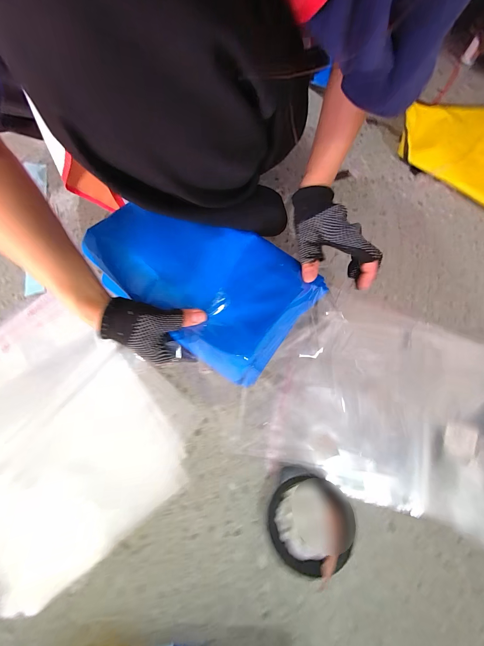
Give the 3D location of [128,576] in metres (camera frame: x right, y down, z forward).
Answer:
(-0.151, 0.336, 0.353)

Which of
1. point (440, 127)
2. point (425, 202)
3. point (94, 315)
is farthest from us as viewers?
point (440, 127)

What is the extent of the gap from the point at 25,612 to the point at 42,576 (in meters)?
0.040

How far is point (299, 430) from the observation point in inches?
15.33

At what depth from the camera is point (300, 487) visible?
36.4cm

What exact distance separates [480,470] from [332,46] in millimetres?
517

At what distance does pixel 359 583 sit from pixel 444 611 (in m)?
0.104

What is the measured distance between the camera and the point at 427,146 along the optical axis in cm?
56.7

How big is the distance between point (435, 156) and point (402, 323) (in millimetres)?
383

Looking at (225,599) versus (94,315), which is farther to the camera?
(225,599)

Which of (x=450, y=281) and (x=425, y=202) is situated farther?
(x=425, y=202)

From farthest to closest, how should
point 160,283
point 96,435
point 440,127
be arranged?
point 440,127 > point 96,435 > point 160,283

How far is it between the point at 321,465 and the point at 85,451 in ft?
1.129

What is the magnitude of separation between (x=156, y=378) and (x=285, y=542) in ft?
0.946

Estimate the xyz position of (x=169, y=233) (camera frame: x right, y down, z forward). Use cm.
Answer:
(-9.5, -11.7, 34.9)

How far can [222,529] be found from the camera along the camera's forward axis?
36.6 cm

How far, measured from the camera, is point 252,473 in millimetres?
385

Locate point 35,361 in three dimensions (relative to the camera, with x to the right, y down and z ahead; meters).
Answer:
(-0.354, 0.067, 0.455)

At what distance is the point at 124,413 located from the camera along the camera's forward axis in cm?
41.7

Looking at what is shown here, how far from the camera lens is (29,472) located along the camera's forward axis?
15.52 inches

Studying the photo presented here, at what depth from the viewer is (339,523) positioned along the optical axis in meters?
0.339

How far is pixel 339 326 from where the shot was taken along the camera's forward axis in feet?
1.357

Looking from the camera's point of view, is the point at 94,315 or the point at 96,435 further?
the point at 96,435
